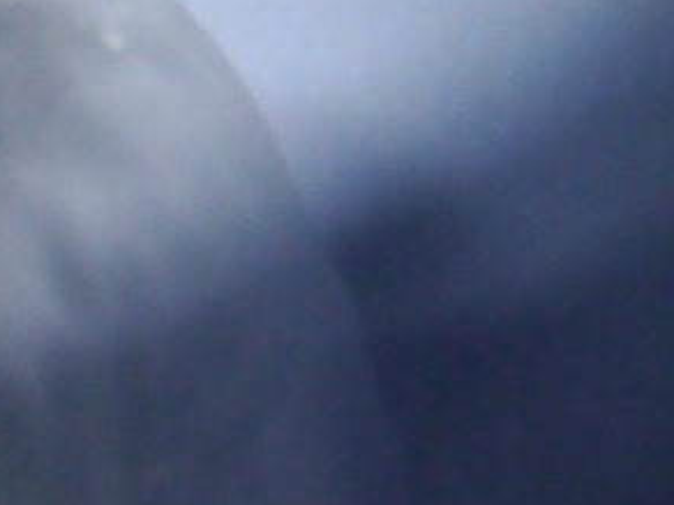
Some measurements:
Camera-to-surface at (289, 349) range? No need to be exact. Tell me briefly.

Approximately 131 mm.

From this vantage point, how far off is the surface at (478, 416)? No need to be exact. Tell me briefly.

136 mm.

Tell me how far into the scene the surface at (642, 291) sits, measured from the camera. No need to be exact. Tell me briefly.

Maybe 121 mm.

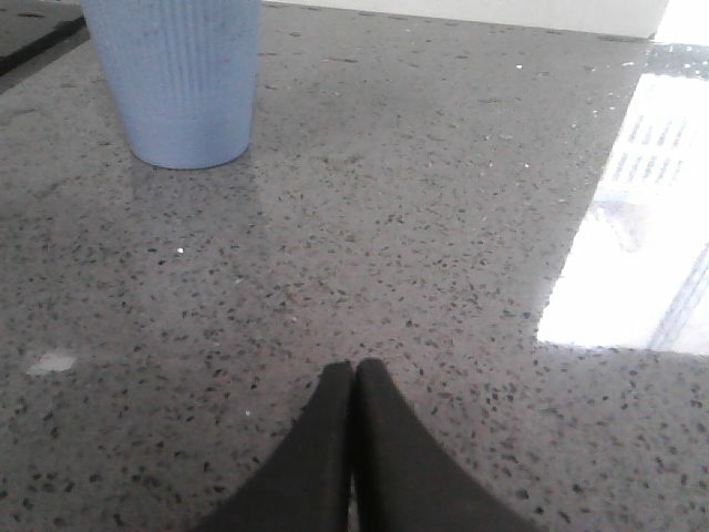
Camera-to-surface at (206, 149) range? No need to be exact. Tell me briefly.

Approximately 244 mm.

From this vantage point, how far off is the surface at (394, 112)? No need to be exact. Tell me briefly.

326 mm.

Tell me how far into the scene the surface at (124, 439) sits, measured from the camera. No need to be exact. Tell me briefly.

Maybe 140 mm.

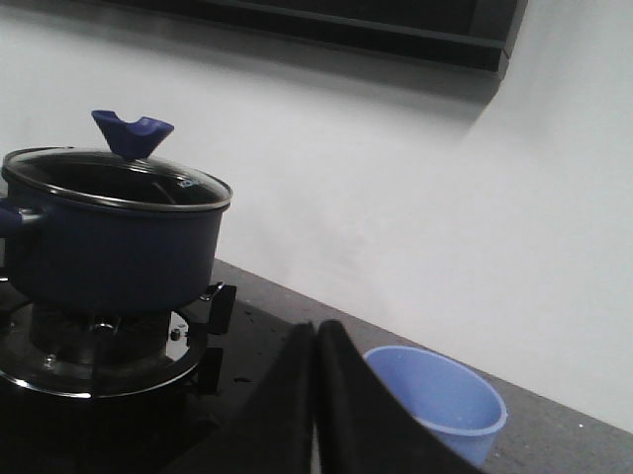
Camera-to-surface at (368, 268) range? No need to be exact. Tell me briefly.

Approximately 598 mm.

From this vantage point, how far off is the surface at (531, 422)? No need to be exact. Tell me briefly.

465 mm.

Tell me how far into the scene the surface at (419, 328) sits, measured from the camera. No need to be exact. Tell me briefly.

Maybe 577 mm.

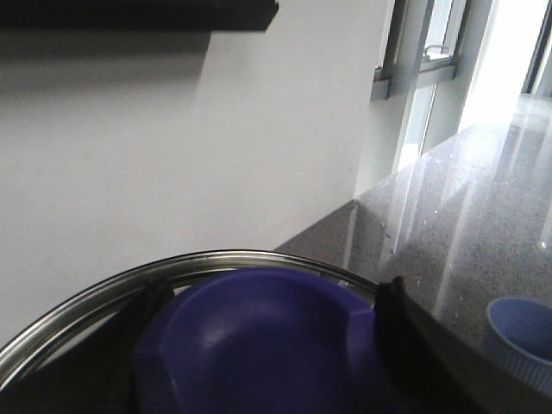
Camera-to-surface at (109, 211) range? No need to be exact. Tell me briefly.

Approximately 361 mm.

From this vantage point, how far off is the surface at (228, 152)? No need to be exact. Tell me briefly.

462 mm.

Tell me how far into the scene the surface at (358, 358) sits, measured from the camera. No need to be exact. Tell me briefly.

Maybe 101 mm.

